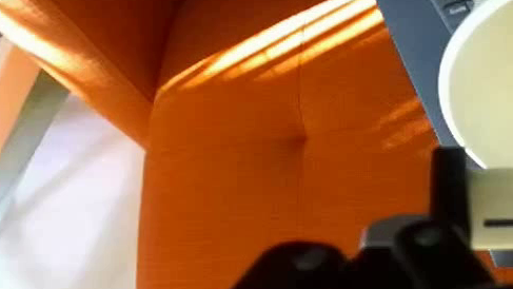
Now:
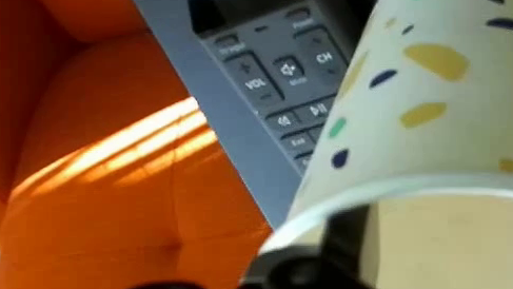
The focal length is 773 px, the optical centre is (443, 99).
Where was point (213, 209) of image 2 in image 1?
[335, 106]
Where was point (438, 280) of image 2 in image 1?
out of view
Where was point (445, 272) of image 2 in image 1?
out of view
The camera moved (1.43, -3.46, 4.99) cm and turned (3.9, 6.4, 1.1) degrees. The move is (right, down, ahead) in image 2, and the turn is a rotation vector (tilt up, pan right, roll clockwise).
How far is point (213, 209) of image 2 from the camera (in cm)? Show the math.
In image 1: (335, 106)
Lens distortion: small
Without the rotation = (335, 106) rotated by (-3.9, -6.4, -1.1) degrees = (245, 163)
Shift in y = 163 - 209 = -46 px
Pixels from centre = 163 - 99 = 64 px
Depth = (focal length × move down - pixels from centre × move ahead) / shift = (773 × (-3.46) - 64 × 4.99) / (-46) = (-2674.58 - 319.36) / (-46) = -2993.94 / (-46) = 65.1 cm
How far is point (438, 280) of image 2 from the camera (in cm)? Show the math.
In image 1: out of view, so can't triangulate
Estimated depth ≈ 18.2 cm
